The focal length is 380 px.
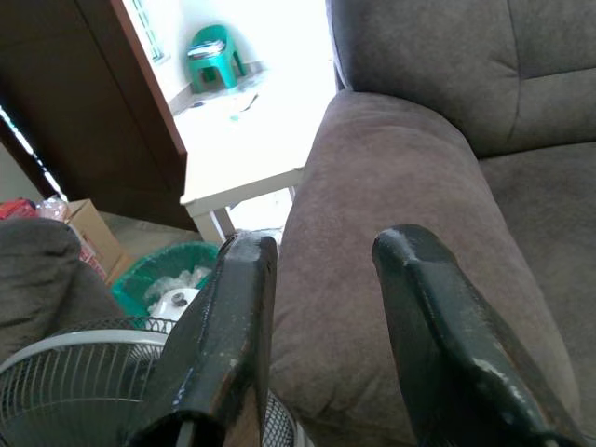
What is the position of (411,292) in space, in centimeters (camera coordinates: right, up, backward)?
(2.1, -1.4, -7.3)

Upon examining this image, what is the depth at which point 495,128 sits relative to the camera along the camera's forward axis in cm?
65.8

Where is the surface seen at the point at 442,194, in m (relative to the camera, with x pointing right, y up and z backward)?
(0.157, 0.029, -0.421)

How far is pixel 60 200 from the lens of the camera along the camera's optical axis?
0.923 m

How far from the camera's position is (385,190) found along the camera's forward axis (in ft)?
1.380

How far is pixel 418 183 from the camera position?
43.1 centimetres

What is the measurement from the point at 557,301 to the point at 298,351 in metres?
0.307

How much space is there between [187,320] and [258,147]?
1079 mm

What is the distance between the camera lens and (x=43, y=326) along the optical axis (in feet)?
1.664

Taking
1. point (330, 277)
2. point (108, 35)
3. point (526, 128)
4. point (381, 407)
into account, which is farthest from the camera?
point (108, 35)

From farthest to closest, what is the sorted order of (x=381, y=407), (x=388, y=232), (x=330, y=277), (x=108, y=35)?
(x=108, y=35)
(x=330, y=277)
(x=381, y=407)
(x=388, y=232)

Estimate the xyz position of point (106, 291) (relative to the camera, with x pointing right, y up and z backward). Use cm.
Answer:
(-35.1, -13.0, -67.1)

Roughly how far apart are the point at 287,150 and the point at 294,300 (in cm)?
77.0

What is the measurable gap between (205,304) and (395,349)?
0.161 ft

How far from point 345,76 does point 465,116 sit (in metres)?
0.231

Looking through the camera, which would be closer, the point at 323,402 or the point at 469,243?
the point at 323,402

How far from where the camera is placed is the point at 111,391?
334mm

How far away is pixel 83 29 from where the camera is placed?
1044 mm

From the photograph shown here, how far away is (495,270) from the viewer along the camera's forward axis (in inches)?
13.65

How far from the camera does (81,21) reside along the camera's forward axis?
1028 mm

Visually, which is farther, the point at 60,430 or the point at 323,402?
the point at 60,430

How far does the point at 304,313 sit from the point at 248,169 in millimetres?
741
